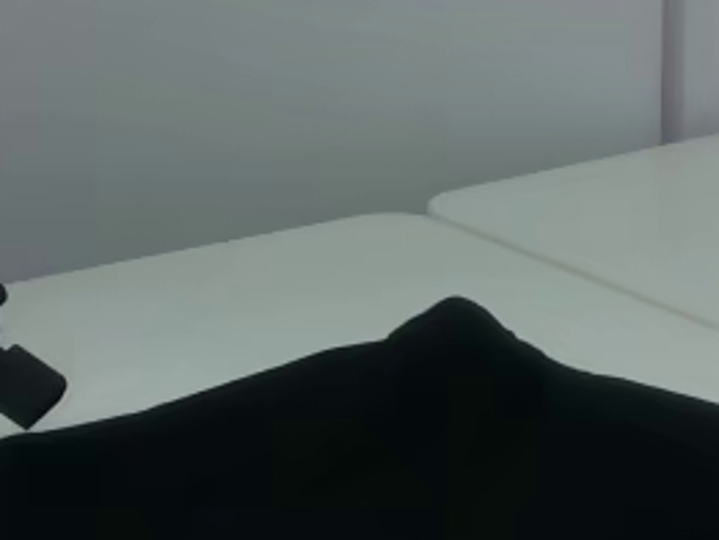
Point (205, 61) appears at a camera distance of 83.3 cm.
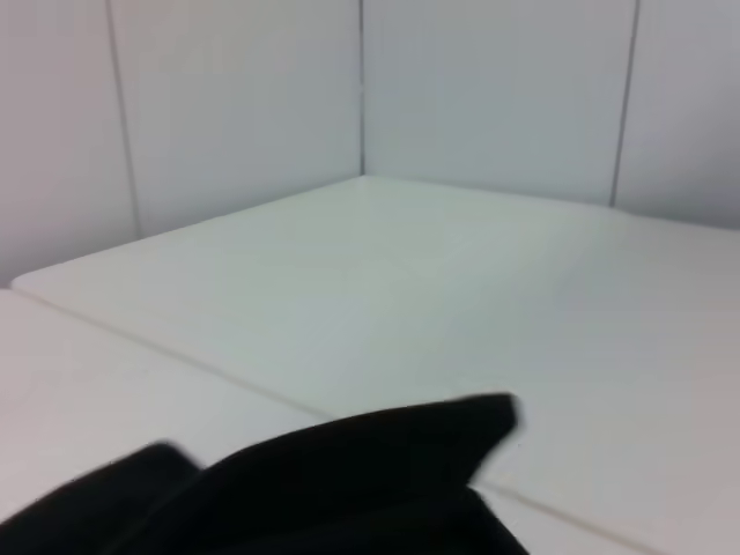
Point (411, 376) appears at a camera distance of 49.8 cm.
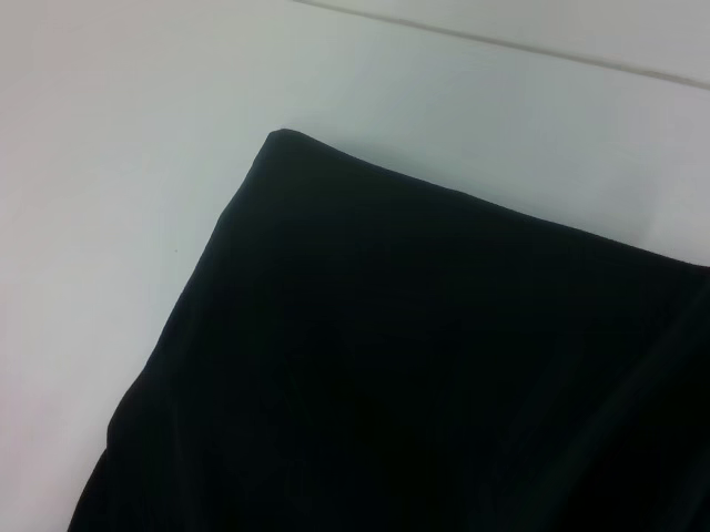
Point (111, 149) appears at a camera distance of 43.9 cm.
